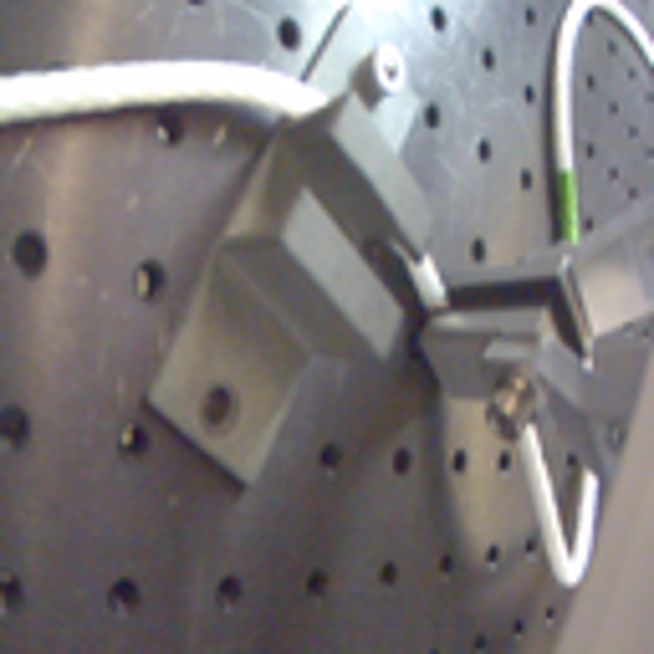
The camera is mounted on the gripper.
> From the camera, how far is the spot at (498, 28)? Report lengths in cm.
Depth: 16.8 centimeters.
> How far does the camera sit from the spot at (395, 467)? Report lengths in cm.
Looks like 15.1 centimeters.
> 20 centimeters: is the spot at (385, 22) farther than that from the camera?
No
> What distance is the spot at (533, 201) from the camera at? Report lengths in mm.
Its depth is about 181 millimeters.
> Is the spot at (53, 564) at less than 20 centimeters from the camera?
Yes
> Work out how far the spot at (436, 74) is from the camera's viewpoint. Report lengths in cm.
That's 15.0 centimeters.
